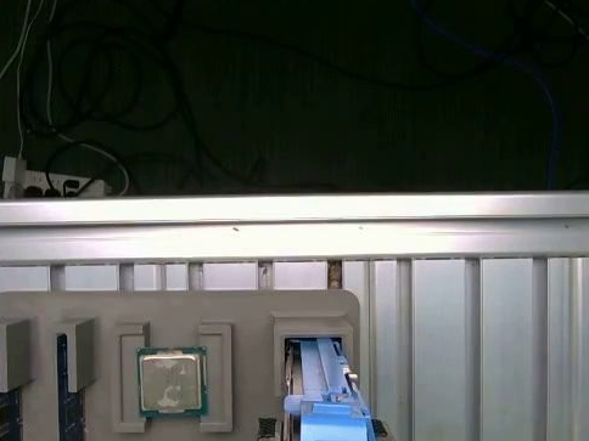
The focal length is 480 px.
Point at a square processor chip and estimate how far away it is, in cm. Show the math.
Position in the image: (172, 382)
Edge pixels: (138, 382), (206, 382)
Size in pixels = 206 - 138 = 68 px
Real size: about 3.7 cm
Distance from the camera = focal length * real size / size in pixels = 480 * 3.7 / 68 = 26.1 cm
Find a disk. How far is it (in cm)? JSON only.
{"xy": [330, 412], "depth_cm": 13.4}
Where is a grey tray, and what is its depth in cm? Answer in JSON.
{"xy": [240, 309], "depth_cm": 27.2}
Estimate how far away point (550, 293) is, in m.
0.283
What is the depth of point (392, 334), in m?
0.282
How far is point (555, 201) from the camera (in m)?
0.280
